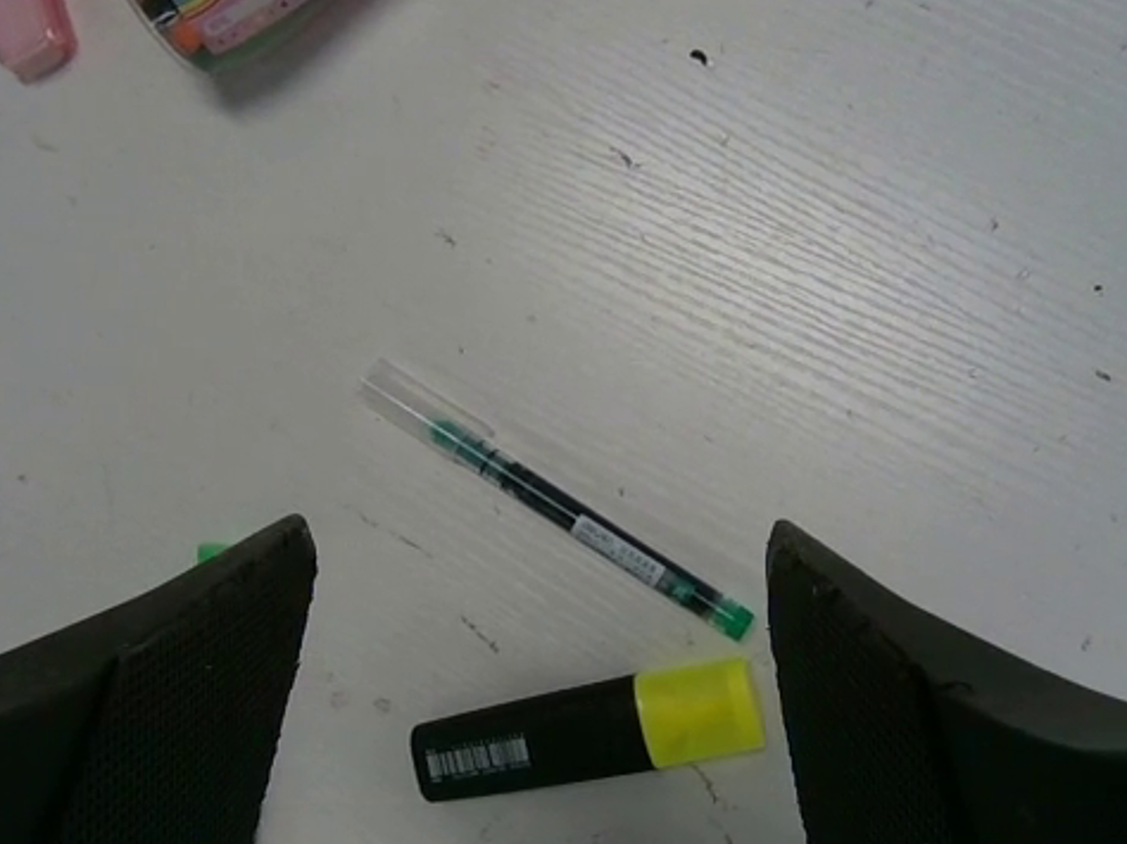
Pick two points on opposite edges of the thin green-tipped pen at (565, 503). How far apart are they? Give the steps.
True size ~ 14.4 cm
Edges: (367, 376), (753, 625)
Apparent size = sqrt((753 - 367)**2 + (625 - 376)**2) = 459 px
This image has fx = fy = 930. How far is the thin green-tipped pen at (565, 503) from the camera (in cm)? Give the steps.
Distance from the camera = focal length * true size / apparent size = 930 * 14.4 / 459 = 29.2 cm
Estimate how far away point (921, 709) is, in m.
0.083
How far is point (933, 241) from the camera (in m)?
0.267
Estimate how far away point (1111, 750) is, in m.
0.063
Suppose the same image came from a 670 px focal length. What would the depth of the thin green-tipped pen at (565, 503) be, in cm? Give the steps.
Distance from the camera = focal length * true size / apparent size = 670 * 14.4 / 459 = 21.0 cm
